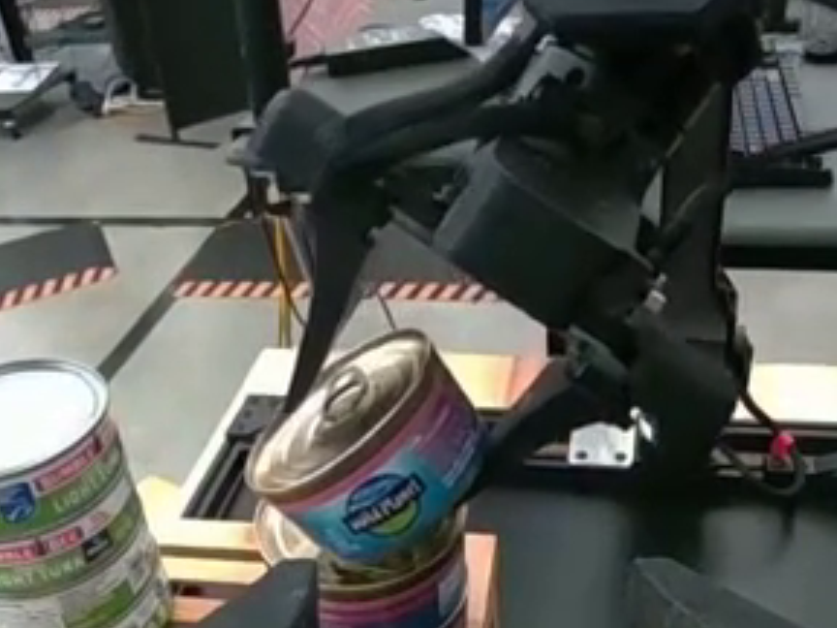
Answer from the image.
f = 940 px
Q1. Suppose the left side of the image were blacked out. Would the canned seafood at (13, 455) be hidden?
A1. yes

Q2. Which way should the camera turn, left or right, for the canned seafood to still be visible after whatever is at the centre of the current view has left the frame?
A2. left

